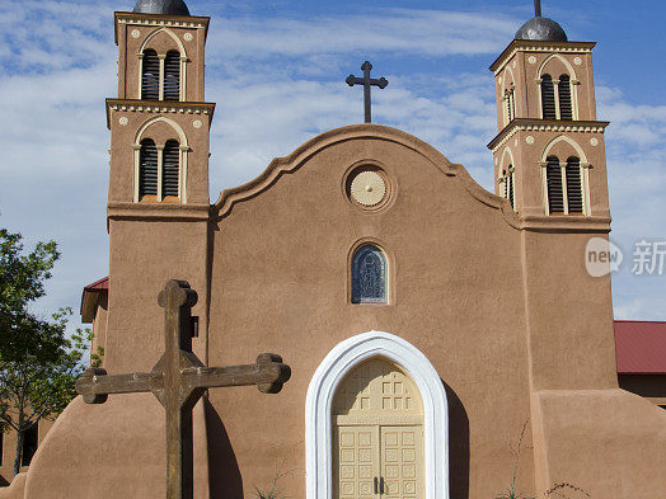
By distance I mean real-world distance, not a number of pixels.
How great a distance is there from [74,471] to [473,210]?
9814 mm

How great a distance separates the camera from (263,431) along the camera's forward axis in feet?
61.2

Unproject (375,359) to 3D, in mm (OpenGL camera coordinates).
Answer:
(882, -2286, -19529)

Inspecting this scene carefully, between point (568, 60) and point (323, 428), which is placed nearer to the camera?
point (323, 428)

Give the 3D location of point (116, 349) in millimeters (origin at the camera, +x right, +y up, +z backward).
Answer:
(-4169, -1933, -18324)

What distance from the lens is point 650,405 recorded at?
19.9 m

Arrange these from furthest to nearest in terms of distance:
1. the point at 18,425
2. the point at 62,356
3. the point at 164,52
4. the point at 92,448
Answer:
the point at 18,425, the point at 62,356, the point at 164,52, the point at 92,448

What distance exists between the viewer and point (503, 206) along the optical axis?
20.9m

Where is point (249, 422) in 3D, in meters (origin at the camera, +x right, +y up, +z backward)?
(-1.64, -3.40, -18.65)

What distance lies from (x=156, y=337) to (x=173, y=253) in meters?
1.75

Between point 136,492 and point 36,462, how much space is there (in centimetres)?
187

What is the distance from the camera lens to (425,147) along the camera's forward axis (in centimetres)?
2081

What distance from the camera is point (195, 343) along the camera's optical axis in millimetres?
18707

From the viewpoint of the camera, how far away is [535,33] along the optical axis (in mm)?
22463

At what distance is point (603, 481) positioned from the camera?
1909 centimetres

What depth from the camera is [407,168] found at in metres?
20.7

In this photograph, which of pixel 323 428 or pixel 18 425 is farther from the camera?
pixel 18 425

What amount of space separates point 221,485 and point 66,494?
9.46 feet

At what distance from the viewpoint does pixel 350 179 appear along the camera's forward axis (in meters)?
20.5

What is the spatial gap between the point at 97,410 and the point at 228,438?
255cm

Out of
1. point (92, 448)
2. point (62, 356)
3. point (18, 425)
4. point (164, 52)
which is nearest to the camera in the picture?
point (92, 448)

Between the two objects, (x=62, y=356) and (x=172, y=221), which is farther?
(x=62, y=356)

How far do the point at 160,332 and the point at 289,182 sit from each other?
4.19 meters
